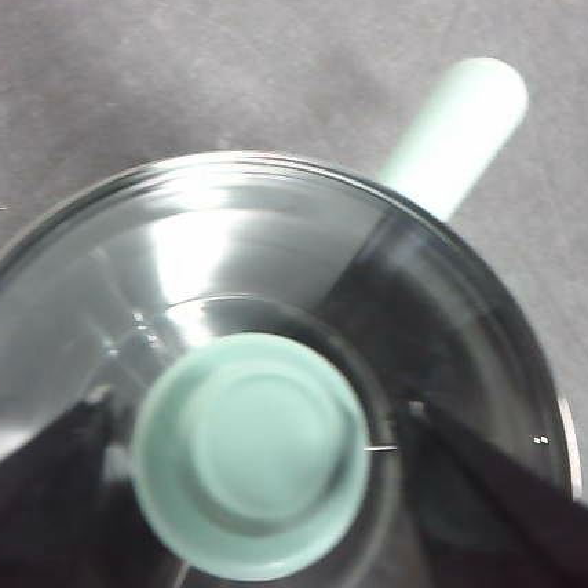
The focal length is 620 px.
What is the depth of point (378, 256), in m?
0.181
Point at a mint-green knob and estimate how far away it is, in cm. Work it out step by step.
Pixel: (249, 474)
Edges: (158, 537), (346, 379)
Span in the image = sqrt((346 - 158)^2 + (537 - 379)^2) = 246 px
Real span: about 4.7 cm
Depth = focal length * real span / span in the image = 620 * 4.7 / 246 = 11.8 cm
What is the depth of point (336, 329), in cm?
18.9
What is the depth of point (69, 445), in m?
0.099
